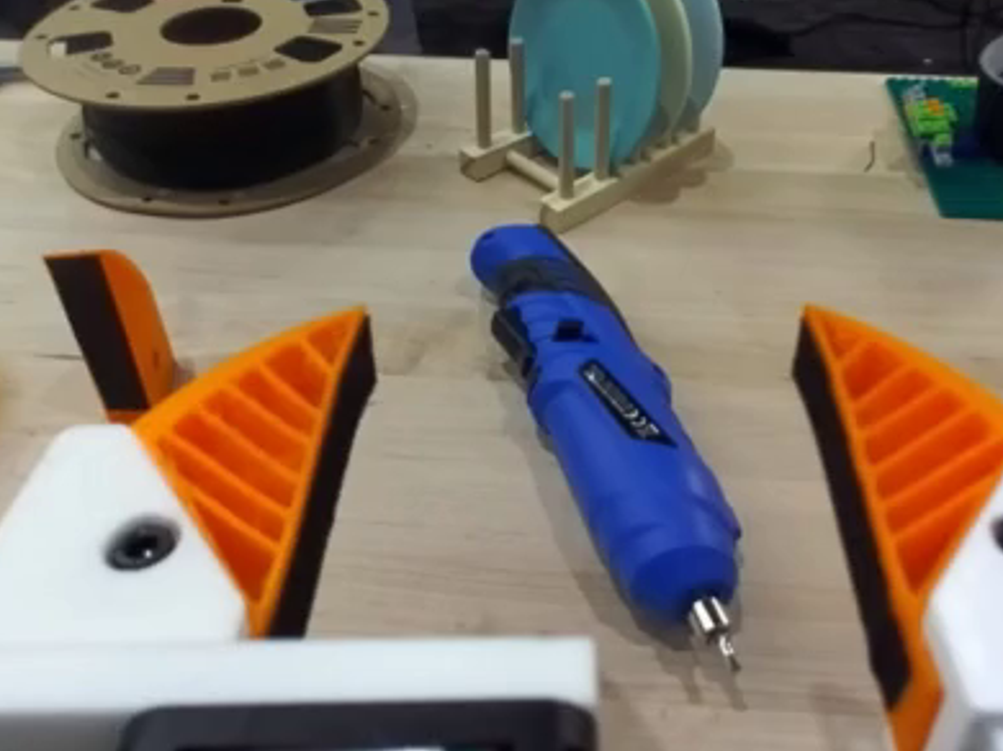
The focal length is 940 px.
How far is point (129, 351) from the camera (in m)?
0.353
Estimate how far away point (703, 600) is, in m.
0.292
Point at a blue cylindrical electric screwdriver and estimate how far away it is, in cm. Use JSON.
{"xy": [659, 518], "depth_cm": 29.8}
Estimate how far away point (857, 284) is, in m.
0.460
